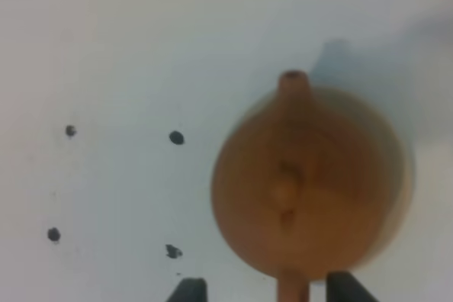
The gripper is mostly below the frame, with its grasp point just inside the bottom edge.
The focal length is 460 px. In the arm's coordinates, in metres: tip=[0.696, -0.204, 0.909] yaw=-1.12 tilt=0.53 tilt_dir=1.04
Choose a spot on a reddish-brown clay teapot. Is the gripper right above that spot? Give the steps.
Reddish-brown clay teapot: at (302, 181)
Spot straight below the gripper: (325, 239)
Error right in the picture ≈ -0.003 m
Error up in the picture ≈ 0.033 m
Picture right, in the arm's axes = (cos(yaw), sin(yaw)) = (cos(-1.12), sin(-1.12)) = (0.436, -0.900)
Picture up, in the arm's axes = (-sin(yaw), cos(yaw)) = (0.900, 0.436)
Move = error right × picture right + error up × picture up = -0.003 × (0.436, -0.900) + 0.033 × (0.900, 0.436) = (0.028, 0.017) m
Target = tip + move = (0.696, -0.204) + (0.028, 0.017) = (0.724, -0.187) m
Distance to move = √(0.028² + 0.017²) = 0.033 m
Lined up (within 0.02 m)? 0.033 ≥ 0.02, so no
